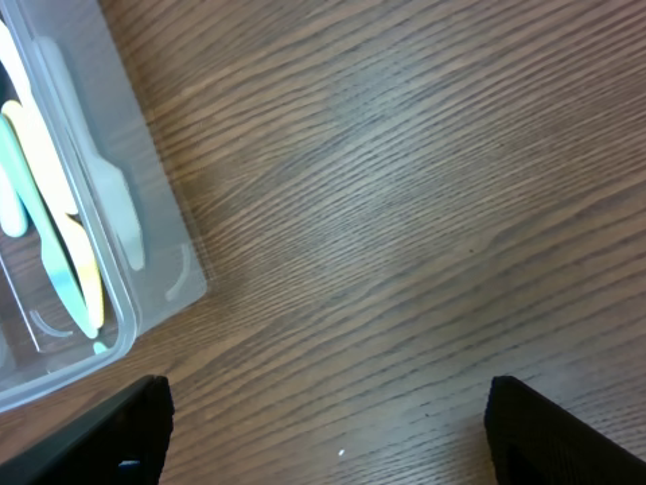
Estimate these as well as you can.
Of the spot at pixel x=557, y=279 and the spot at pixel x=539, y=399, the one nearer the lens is the spot at pixel x=539, y=399.
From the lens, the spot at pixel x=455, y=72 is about 9.7 inches away.
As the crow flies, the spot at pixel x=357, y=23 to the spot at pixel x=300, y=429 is 10.2 inches.
